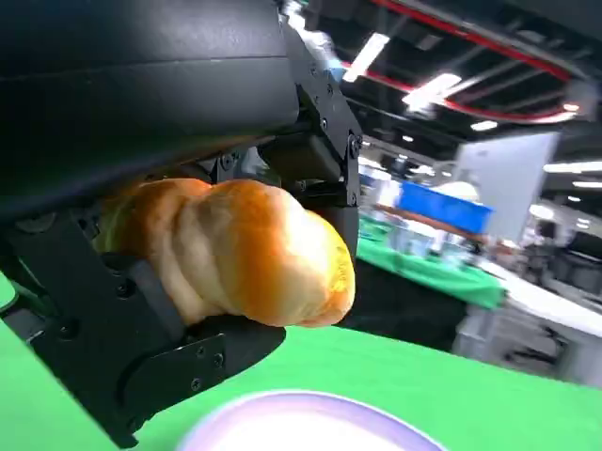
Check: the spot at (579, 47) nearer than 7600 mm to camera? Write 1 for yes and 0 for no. 1
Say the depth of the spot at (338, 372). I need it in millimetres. approximately 385 mm
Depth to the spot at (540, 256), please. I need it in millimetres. approximately 3214 mm
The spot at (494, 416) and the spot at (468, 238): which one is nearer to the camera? the spot at (494, 416)
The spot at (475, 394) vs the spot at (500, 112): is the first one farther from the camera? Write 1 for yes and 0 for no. 0
